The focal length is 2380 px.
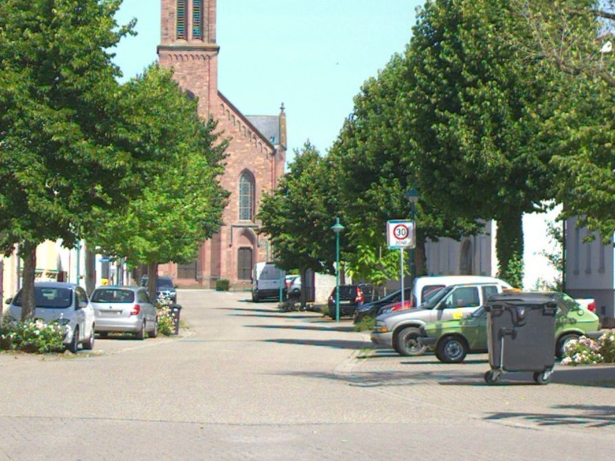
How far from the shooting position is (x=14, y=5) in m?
50.1

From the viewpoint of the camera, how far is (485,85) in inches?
2259

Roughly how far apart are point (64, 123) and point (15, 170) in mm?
1445

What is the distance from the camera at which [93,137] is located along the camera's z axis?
49.6 meters

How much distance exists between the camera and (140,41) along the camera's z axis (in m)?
51.2

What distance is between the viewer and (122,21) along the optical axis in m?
50.0

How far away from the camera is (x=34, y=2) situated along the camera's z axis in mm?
50314

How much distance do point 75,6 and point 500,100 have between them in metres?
11.3

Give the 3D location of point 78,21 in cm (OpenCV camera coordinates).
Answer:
(-493, -445, 5104)

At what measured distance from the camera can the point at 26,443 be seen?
1955 centimetres

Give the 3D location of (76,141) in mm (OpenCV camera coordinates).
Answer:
(-4851, -1848, 49804)

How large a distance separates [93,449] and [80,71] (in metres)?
31.7

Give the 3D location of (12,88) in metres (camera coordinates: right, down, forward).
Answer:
(-6.10, -2.92, 49.09)

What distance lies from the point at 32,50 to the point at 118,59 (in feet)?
6.03

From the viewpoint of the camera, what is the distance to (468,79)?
189ft

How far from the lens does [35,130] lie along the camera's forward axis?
1959 inches
